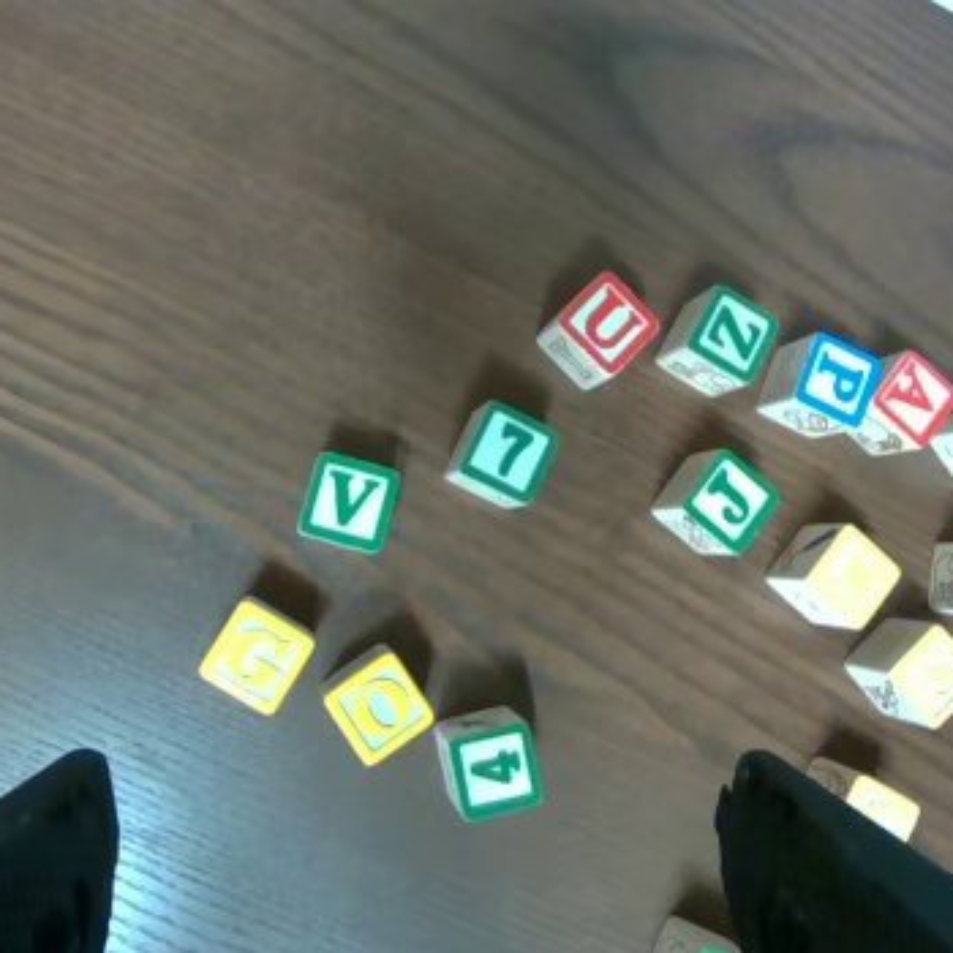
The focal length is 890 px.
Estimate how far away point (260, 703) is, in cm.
30.4
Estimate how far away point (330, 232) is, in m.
0.349
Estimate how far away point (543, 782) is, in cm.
34.7
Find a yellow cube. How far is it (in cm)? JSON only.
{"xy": [262, 649], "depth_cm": 30.5}
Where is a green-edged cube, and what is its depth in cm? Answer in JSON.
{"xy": [355, 488], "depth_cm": 31.3}
